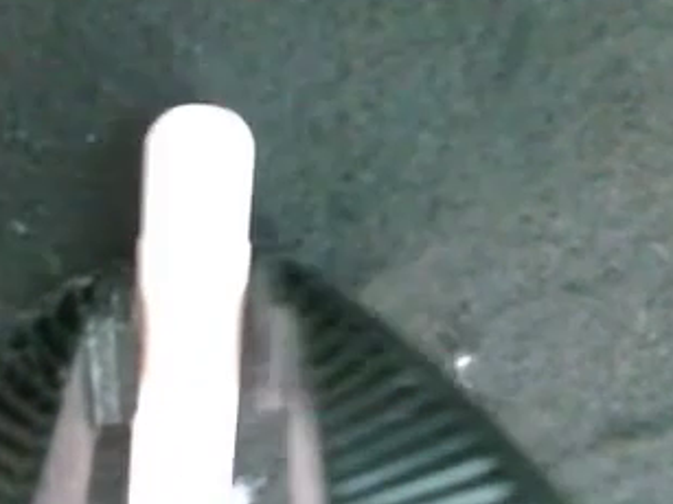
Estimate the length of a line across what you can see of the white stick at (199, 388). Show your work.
True span ≈ 1.2 cm
Edges: (139, 385), (237, 390)
Apparent span = √((237 − 139)² + (390 − 385)²) = 98 px
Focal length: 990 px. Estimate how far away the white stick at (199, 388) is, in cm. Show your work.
Depth = focal length × true span ÷ apparent span = 990 × 1.2 ÷ 98 = 12.1 cm
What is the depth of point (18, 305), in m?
0.121
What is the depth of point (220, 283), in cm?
12.0
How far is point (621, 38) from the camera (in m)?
0.120
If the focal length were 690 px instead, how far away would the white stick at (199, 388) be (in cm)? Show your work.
Depth = focal length × true span ÷ apparent span = 690 × 1.2 ÷ 98 = 8.4 cm
